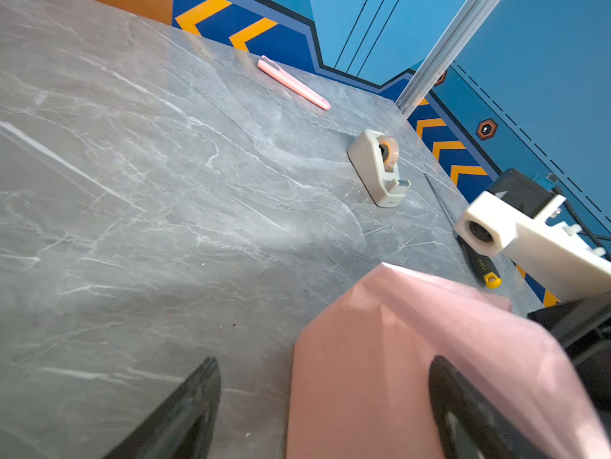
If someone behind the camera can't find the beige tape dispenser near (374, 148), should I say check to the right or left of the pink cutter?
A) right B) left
A

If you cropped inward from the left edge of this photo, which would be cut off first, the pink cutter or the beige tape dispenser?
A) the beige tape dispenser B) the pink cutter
B

